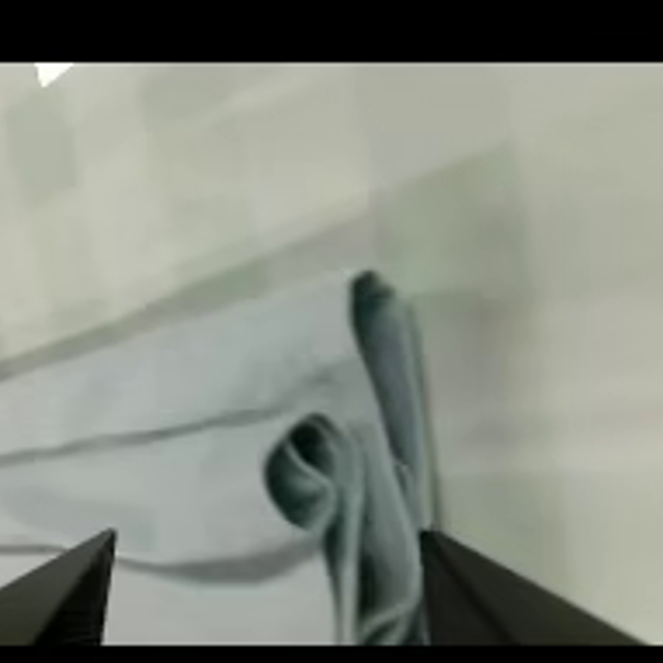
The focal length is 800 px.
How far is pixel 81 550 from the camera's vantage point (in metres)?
0.171

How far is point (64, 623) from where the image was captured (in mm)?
149

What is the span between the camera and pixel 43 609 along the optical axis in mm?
139

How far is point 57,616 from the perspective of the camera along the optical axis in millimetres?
145

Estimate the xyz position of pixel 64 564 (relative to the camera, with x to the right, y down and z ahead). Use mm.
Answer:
(-57, 49, 162)

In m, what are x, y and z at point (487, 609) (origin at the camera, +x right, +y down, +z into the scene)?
(0.030, 0.054, 0.153)

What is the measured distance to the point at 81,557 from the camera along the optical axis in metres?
0.167

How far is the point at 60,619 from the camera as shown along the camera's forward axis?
147mm

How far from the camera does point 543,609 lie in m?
0.147

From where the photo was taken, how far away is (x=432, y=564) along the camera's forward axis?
18.4cm

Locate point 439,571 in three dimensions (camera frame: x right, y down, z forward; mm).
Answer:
(24, 54, 179)

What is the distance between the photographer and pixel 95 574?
168mm
